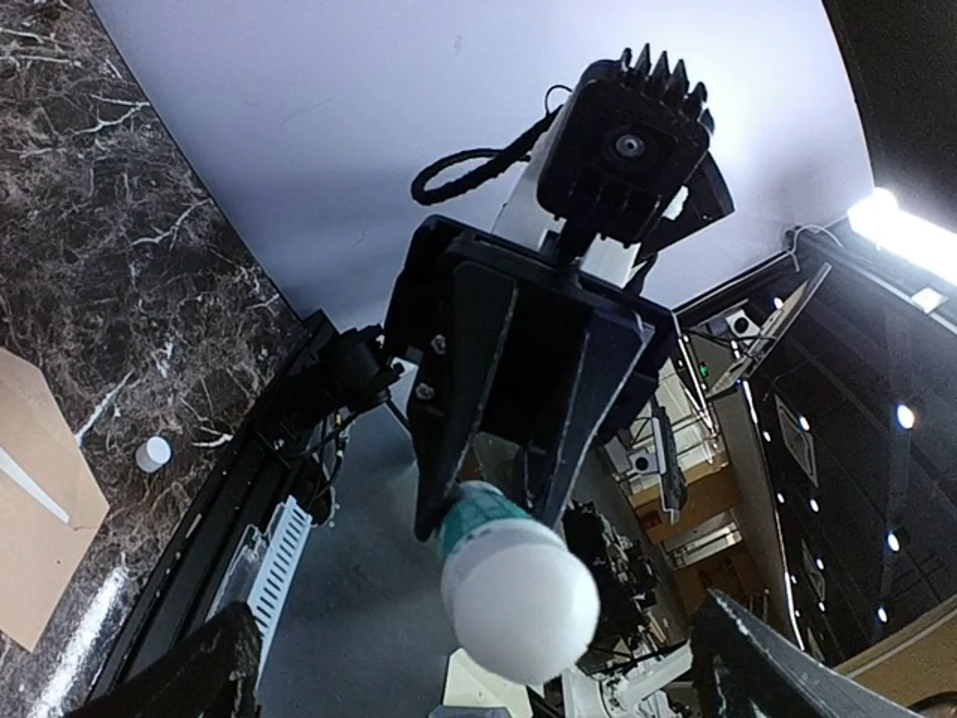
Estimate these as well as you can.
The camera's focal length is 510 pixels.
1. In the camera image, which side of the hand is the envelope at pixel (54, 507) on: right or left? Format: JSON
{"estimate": "left"}
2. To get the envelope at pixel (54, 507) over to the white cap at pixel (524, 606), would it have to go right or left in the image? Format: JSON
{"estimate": "right"}
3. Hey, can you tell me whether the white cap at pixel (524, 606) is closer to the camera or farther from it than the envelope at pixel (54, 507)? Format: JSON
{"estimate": "closer"}
